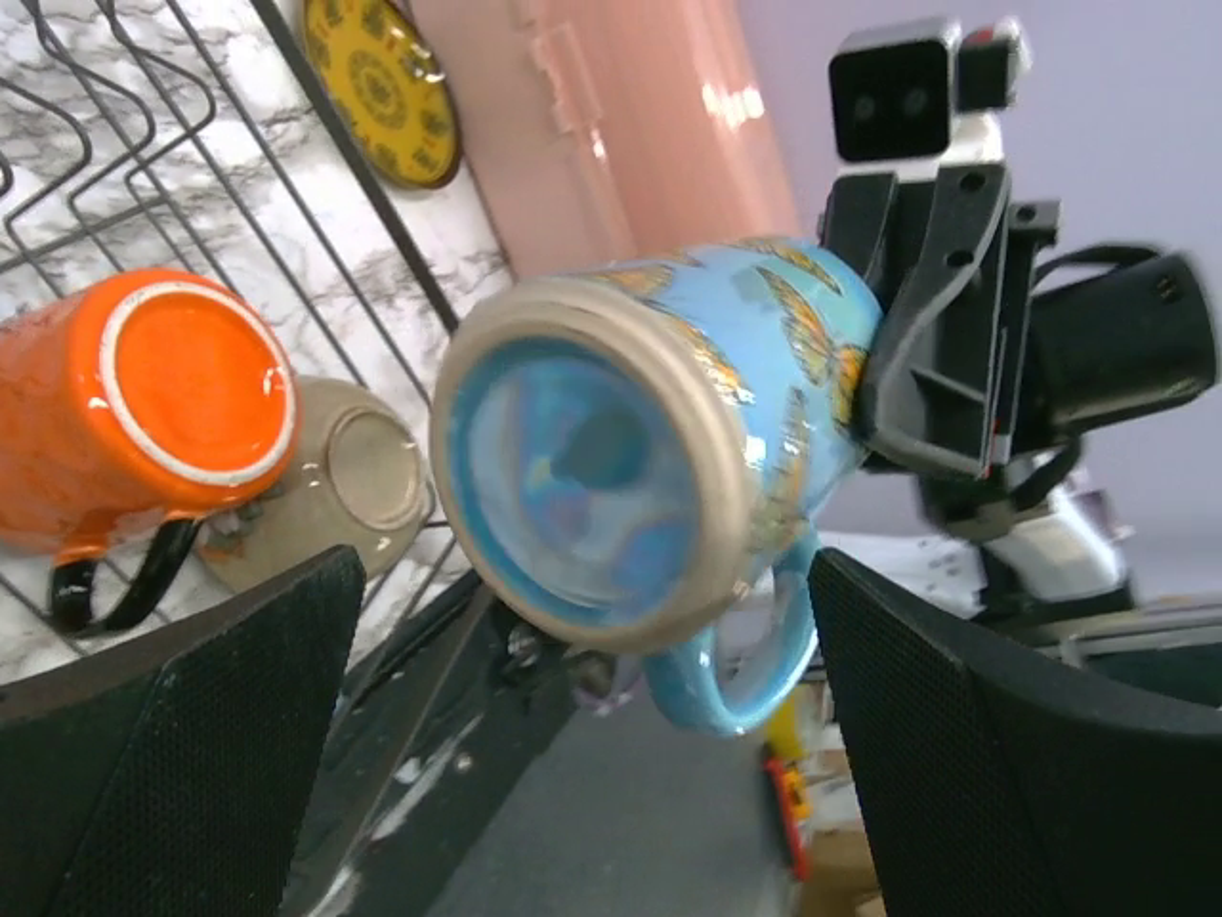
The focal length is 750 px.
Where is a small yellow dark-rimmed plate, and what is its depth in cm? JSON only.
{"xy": [379, 71], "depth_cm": 53.6}
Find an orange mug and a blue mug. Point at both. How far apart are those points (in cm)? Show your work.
Orange mug: pixel (149, 396), depth ≈ 22.9 cm
Blue mug: pixel (638, 438), depth ≈ 14.4 cm
Difference in the image plane ≈ 14.9 cm
Depth difference = 22.9 - 14.4 = 8.5 cm
Total distance = √(difference in the image plane² + depth difference²) = √(14.9² + 8.5²) = 17.2 cm
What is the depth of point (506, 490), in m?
0.164
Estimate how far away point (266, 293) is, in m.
0.411
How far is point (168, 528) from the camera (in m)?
0.236
